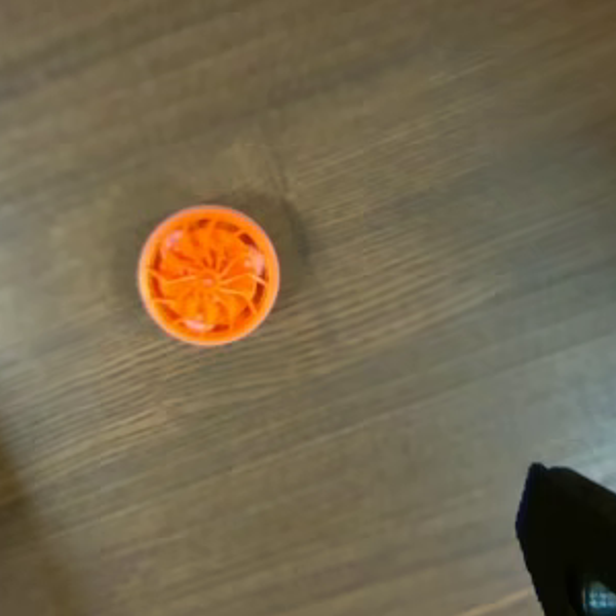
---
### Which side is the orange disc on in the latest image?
left

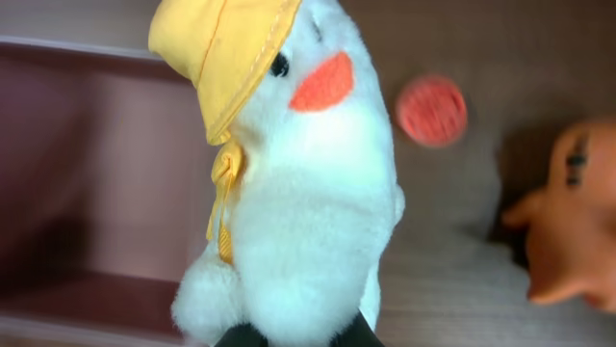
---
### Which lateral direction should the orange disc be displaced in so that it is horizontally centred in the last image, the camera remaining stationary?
left

